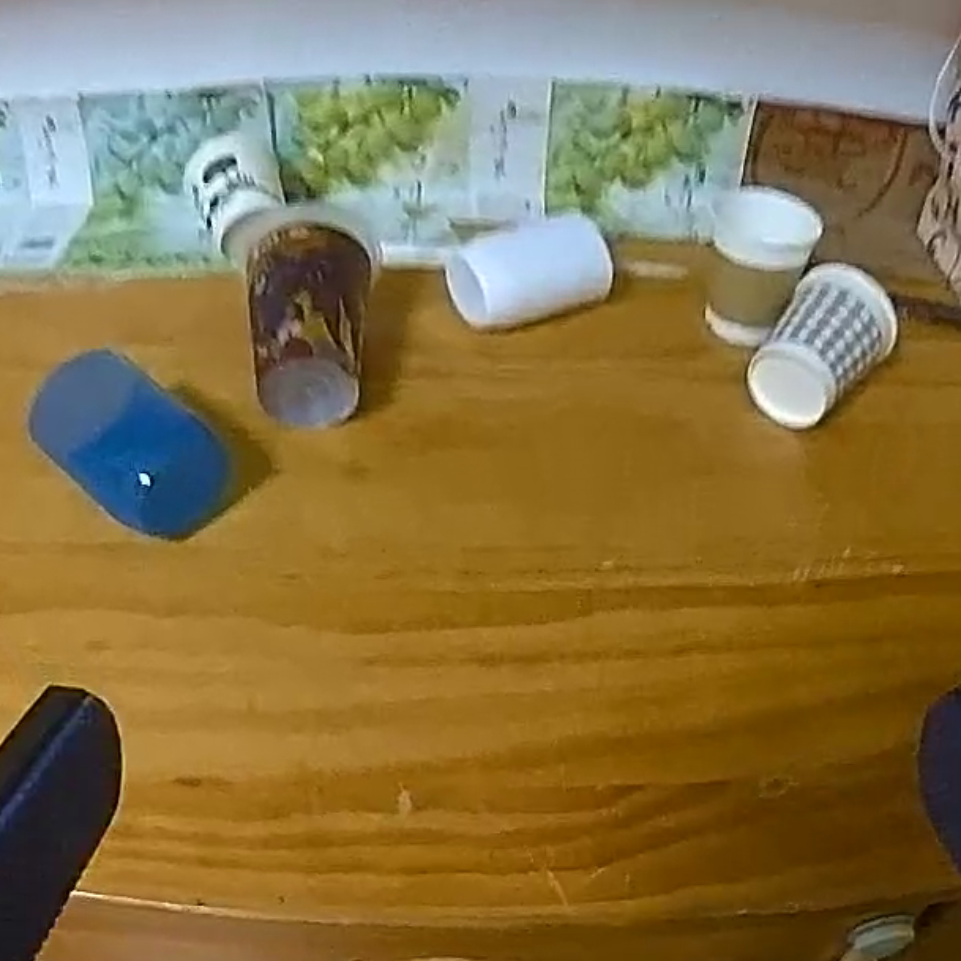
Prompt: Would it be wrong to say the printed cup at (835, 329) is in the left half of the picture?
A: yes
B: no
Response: A: yes

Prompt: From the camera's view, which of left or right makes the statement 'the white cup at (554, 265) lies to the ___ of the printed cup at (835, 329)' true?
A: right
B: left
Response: B: left

